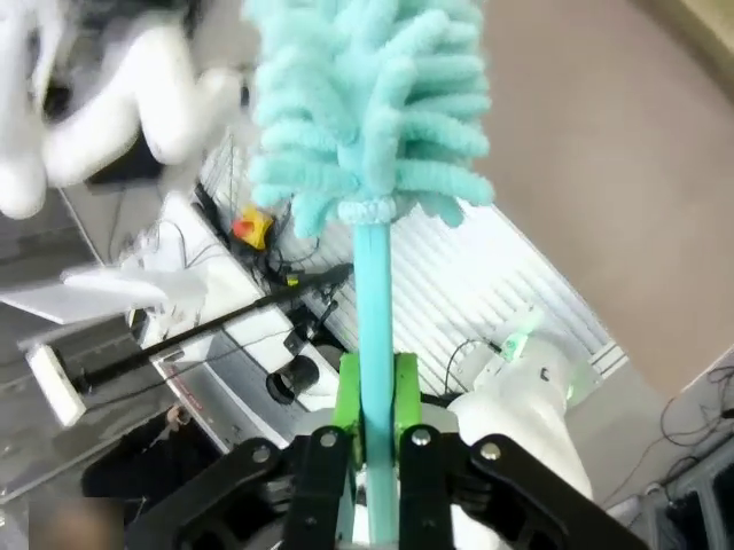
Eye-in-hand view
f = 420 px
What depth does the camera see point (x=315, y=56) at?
It's about 9.4 centimetres away.
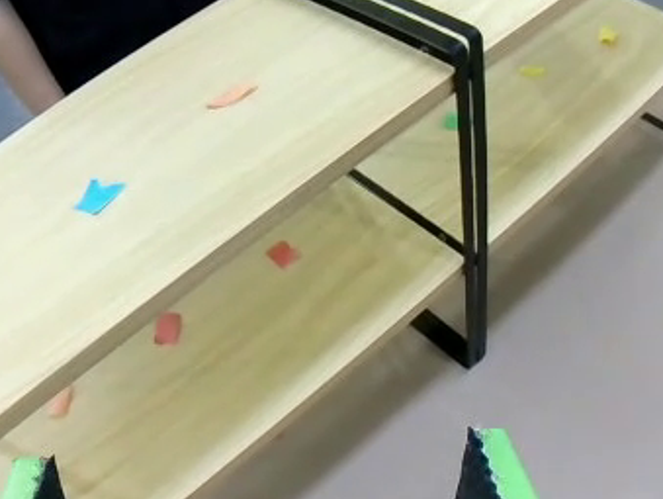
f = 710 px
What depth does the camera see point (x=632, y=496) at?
It's about 55.0 centimetres away.
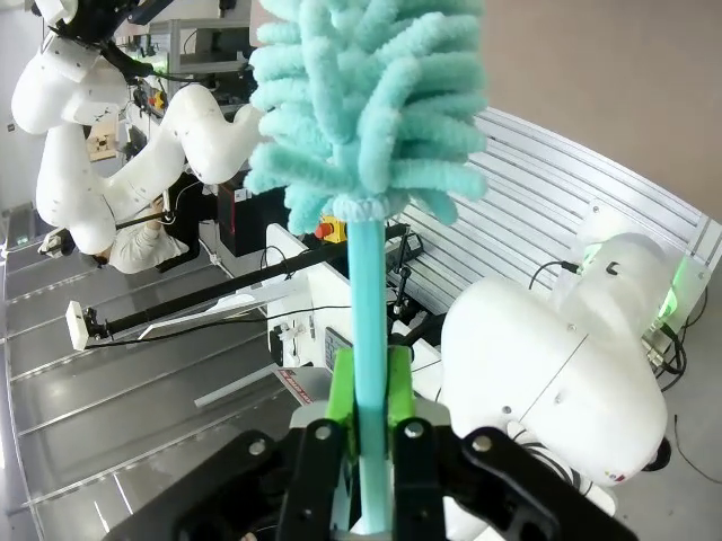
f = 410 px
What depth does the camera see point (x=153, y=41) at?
It's about 195.6 centimetres away.
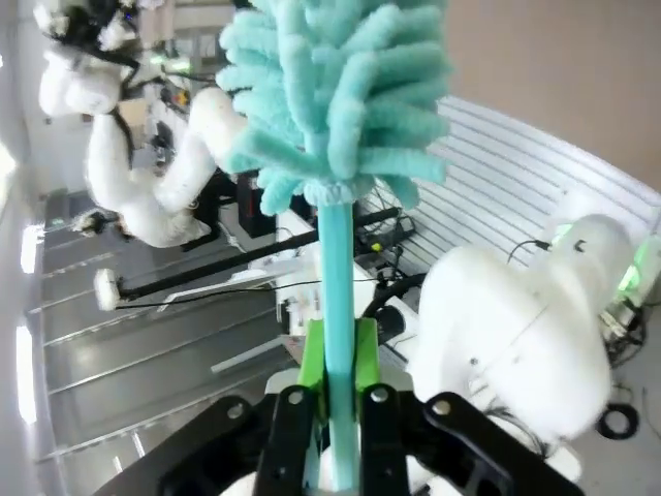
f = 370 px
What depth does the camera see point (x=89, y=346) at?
It's about 297.7 centimetres away.
